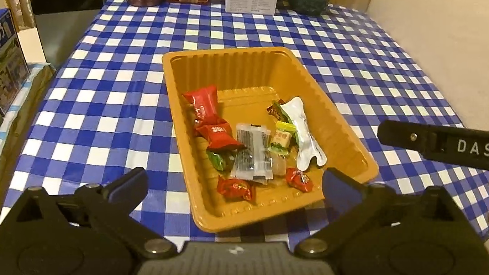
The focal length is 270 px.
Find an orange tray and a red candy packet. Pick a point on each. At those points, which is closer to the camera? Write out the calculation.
Orange tray: at (249, 78), depth ~ 44.5 cm
Red candy packet: at (231, 189), depth ~ 28.8 cm
Depths: 28.8 < 44.5
Closer: red candy packet
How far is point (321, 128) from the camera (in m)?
0.357
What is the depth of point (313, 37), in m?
0.632
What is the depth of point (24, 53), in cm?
85.9
